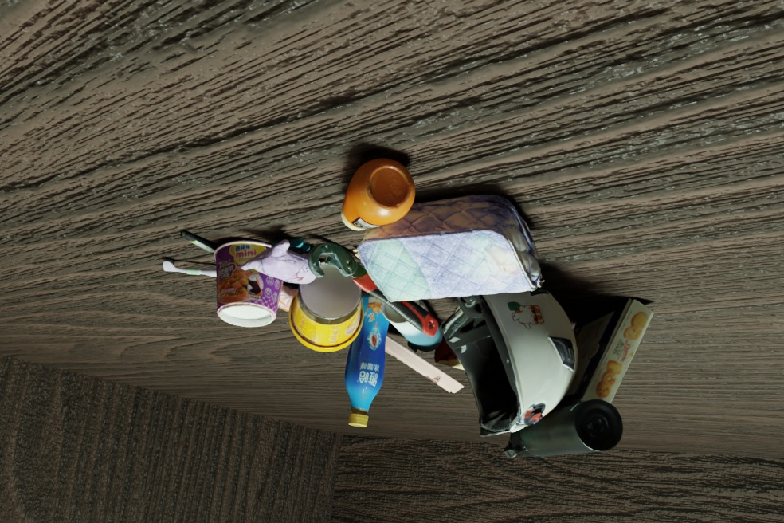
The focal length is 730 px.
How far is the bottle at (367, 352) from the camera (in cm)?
120.5
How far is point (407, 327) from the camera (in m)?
1.208
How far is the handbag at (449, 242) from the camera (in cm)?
85.5
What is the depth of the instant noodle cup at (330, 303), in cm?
111.7
